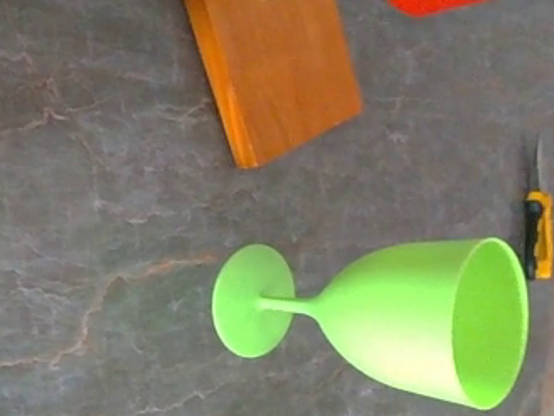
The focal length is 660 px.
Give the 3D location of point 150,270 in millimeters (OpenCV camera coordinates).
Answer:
(-73, 36, 380)

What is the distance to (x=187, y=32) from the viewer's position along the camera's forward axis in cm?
40.5

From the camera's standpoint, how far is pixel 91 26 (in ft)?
1.17

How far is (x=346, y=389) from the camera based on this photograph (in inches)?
19.98

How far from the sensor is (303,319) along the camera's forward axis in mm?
475

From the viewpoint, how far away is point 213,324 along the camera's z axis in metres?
0.41

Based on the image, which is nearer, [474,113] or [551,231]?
[474,113]

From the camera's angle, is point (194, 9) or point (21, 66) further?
point (194, 9)

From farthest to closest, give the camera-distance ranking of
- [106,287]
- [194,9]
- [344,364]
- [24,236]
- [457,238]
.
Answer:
[457,238] > [344,364] > [194,9] > [106,287] > [24,236]

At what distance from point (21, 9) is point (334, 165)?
252 millimetres

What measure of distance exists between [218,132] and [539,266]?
1.606 ft

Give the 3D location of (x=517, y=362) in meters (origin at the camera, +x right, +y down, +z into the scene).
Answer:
(0.126, 0.082, 0.348)

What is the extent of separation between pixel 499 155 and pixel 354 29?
0.842ft

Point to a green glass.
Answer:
(406, 315)

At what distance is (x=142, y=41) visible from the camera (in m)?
0.38

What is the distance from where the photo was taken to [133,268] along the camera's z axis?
372 mm

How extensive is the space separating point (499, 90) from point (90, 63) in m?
0.48

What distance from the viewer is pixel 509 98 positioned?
2.361ft
